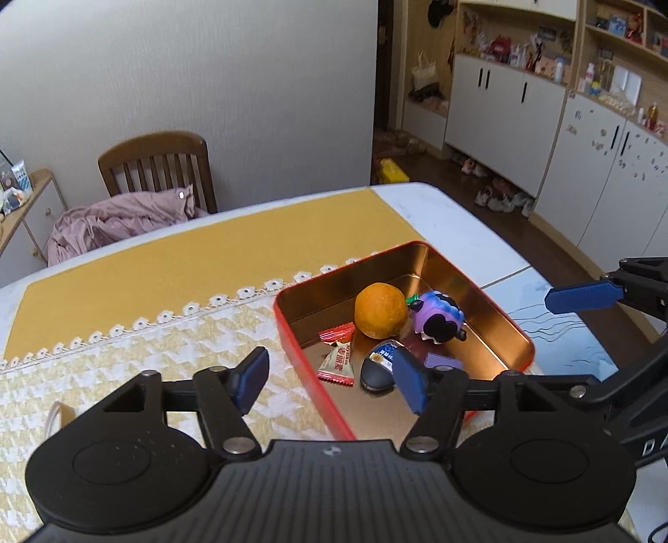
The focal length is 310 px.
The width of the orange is five centimetres.
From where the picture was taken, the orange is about twenty-eight centimetres away.
